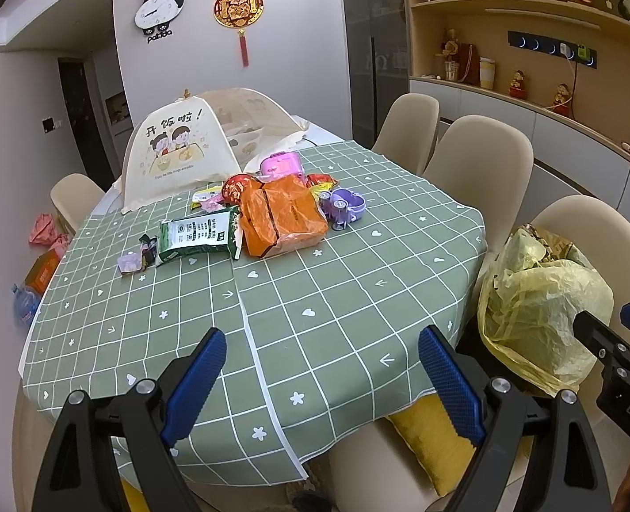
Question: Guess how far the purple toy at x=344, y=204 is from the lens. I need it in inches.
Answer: Somewhere near 16.1 in.

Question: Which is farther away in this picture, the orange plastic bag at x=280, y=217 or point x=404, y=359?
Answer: The orange plastic bag at x=280, y=217 is further away.

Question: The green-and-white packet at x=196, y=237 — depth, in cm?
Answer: Roughly 40.0 cm.

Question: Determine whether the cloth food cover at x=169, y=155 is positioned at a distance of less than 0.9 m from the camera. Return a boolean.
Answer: true

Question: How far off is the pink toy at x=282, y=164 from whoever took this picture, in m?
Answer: 0.482 m from the camera.

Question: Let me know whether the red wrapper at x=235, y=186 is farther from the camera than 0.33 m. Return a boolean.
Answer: true

